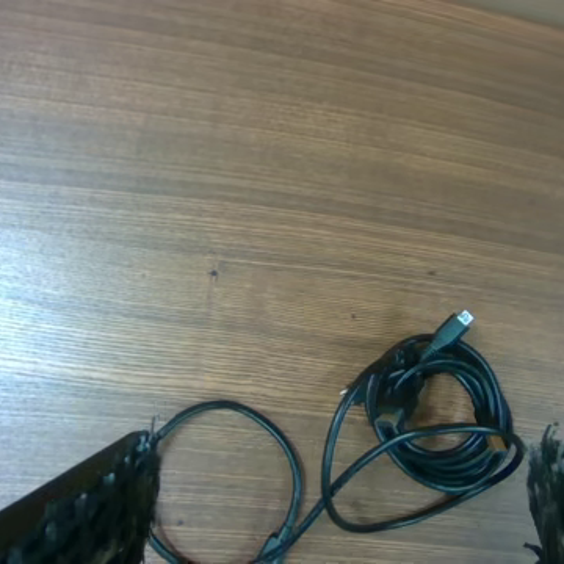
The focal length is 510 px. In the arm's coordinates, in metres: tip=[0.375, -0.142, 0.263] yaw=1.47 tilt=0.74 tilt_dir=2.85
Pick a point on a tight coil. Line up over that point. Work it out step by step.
Tight coil: at (441, 411)
Where the gripper would land: (282, 433)
Gap right in the image ≈ 0.118 m
Gap up in the image ≈ 0.017 m
Image right, in the arm's axes = (cos(yaw), sin(yaw)) = (cos(1.47), sin(1.47)) = (0.101, 0.995)
Image up, in the arm's axes = (-sin(yaw), cos(yaw)) = (-0.995, 0.101)
Move = gap right × image right + gap up × image up = 0.118 × (0.101, 0.995) + 0.017 × (-0.995, 0.101) = (-0.005, 0.119) m
New position = tip + move = (0.375, -0.142) + (-0.005, 0.119) = (0.370, -0.023) m
Distance to move = √((-0.005)² + 0.119²) = 0.119 m
Lined up already (within 0.02 m)? 0.119 ≥ 0.02, so no
